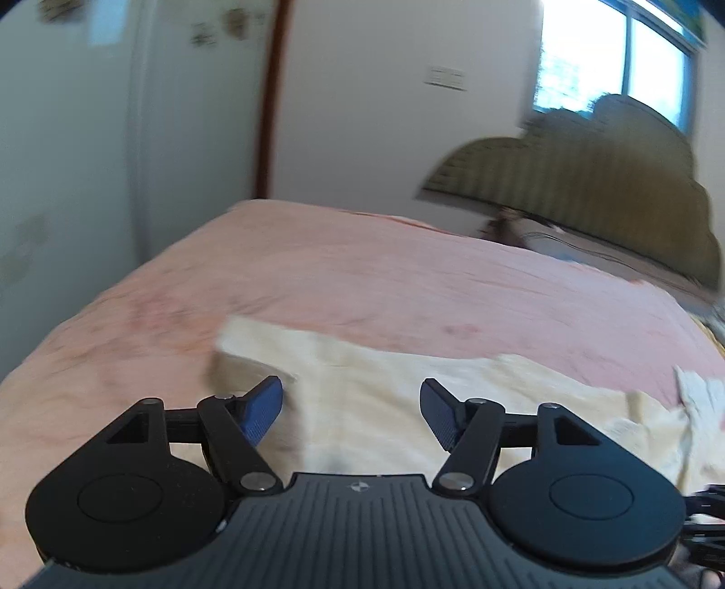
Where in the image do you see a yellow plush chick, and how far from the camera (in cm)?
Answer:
not found
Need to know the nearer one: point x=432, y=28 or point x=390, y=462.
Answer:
point x=390, y=462
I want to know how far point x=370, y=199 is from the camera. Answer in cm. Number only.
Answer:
158.1
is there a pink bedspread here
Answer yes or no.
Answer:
yes
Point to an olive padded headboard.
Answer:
x=589, y=181
